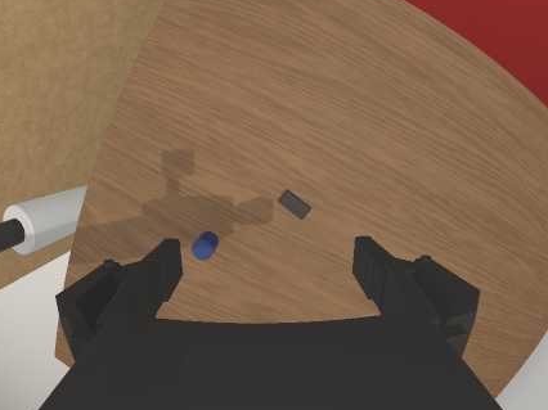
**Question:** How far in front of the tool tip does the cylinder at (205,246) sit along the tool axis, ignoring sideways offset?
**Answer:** Still 8.0in.

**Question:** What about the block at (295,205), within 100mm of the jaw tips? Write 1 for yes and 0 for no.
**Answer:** 0

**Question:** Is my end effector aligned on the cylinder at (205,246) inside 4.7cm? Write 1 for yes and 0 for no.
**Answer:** 0

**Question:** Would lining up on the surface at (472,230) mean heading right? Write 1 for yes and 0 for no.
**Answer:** 1

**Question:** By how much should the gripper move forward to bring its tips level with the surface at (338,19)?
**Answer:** 9.3in along the approach axis.

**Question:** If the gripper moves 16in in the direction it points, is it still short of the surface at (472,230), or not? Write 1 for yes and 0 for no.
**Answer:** 0

